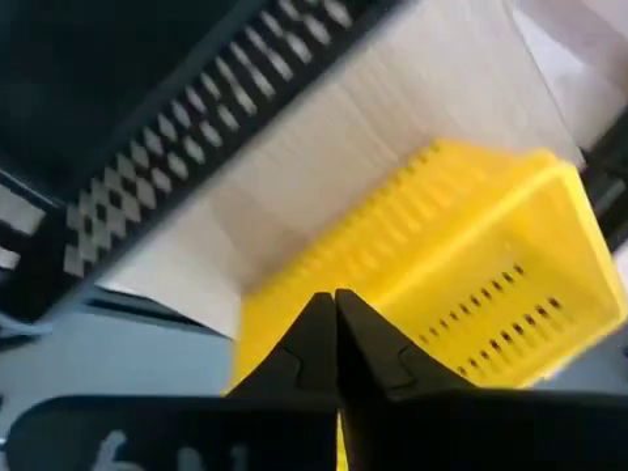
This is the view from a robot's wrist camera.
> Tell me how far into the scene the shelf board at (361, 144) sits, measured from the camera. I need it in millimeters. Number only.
197
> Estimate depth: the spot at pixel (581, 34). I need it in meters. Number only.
0.243
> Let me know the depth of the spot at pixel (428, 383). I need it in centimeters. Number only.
6.3
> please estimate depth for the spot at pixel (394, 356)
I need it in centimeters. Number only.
7.2
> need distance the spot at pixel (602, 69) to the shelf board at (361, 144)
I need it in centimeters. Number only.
17.1
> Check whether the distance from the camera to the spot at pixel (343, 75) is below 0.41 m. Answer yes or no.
Yes.
